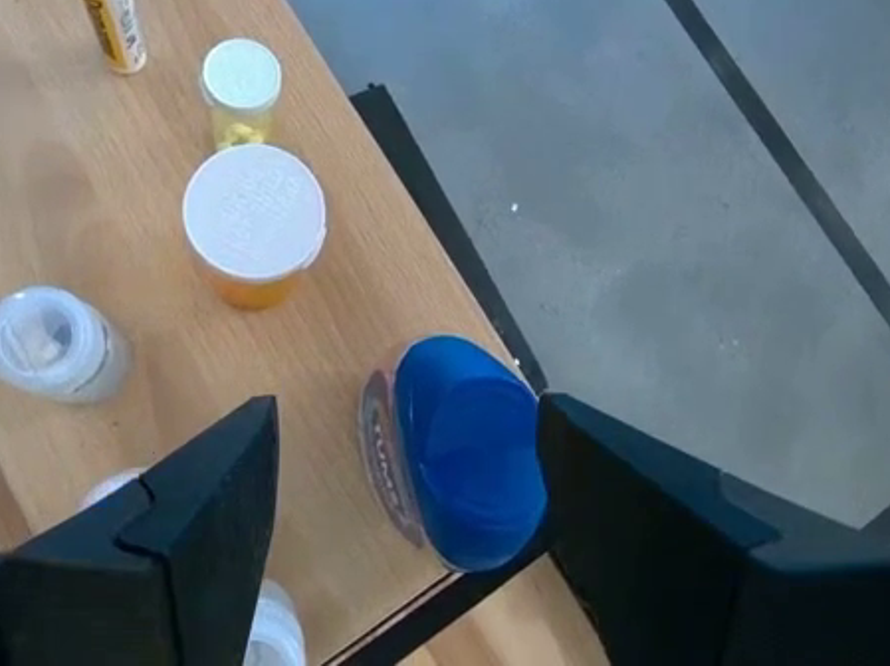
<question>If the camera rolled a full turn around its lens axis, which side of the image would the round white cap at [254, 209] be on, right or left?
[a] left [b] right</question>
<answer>[a] left</answer>
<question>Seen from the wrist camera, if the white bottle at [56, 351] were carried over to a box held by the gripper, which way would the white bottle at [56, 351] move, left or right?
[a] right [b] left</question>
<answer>[a] right</answer>
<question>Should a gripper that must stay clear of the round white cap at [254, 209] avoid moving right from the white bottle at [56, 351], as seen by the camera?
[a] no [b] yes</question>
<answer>[b] yes</answer>
